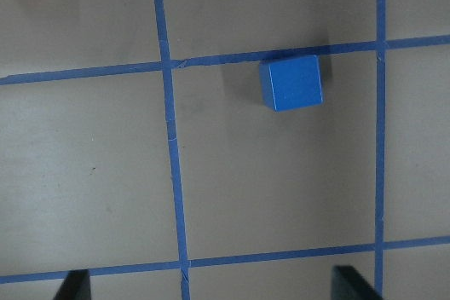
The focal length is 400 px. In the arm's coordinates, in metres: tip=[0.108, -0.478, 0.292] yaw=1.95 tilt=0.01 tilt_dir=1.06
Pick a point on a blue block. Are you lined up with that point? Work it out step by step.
Blue block: pixel (291, 80)
Going straight down, the gripper lands at: (188, 152)
Offset right in the picture ≈ 0.103 m
Offset up in the picture ≈ 0.080 m
Picture right, in the arm's axes = (cos(yaw), sin(yaw)) = (cos(1.95), sin(1.95)) = (-0.370, 0.929)
Picture up, in the arm's axes = (-sin(yaw), cos(yaw)) = (-0.929, -0.370)
Move = offset right × picture right + offset up × picture up = 0.103 × (-0.370, 0.929) + 0.080 × (-0.929, -0.370) = (-0.112, 0.066) m
New position = tip + move = (0.108, -0.478) + (-0.112, 0.066) = (-0.004, -0.412) m
Distance to move = √((-0.112)² + 0.066²) = 0.130 m
Lined up (within 0.02 m)? 0.130 ≥ 0.02, so no
